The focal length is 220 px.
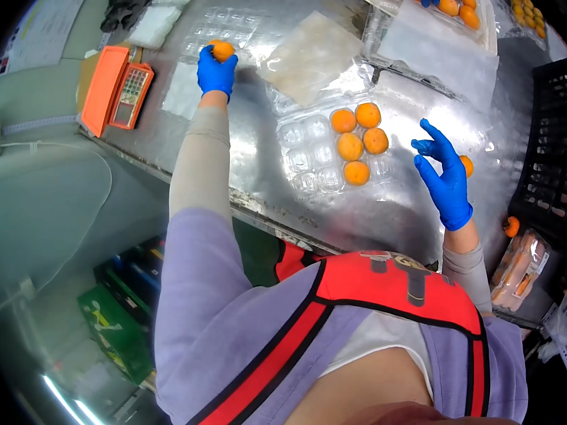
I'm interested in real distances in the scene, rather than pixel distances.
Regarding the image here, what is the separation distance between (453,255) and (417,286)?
12.9 cm

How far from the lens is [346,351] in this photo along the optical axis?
16.7cm

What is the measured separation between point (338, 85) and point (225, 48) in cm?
25.3

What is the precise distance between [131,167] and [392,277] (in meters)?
1.217

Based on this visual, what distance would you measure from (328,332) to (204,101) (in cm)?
39.4

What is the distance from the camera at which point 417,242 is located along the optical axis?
430 mm

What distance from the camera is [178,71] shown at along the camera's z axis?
46.9 centimetres

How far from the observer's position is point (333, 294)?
217 mm

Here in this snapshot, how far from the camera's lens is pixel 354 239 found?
471 mm

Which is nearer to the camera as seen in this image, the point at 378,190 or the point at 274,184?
the point at 378,190

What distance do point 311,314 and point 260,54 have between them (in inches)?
20.03

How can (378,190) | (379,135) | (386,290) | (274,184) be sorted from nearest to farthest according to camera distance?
(386,290)
(379,135)
(378,190)
(274,184)

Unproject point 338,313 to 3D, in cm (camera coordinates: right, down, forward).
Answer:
(5.4, 10.1, 19.7)

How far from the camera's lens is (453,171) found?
0.784 ft

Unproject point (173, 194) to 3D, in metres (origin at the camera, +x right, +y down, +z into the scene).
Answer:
(-0.159, -0.026, 0.286)

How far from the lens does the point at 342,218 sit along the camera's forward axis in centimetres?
46.7

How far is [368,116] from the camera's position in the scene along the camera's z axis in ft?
1.176

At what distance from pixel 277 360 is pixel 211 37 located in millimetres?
650

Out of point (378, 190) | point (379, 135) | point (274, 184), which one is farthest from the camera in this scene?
point (274, 184)

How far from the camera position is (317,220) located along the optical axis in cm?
48.2

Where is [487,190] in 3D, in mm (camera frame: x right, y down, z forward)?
(473, -50, 340)

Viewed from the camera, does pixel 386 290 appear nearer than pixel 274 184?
Yes
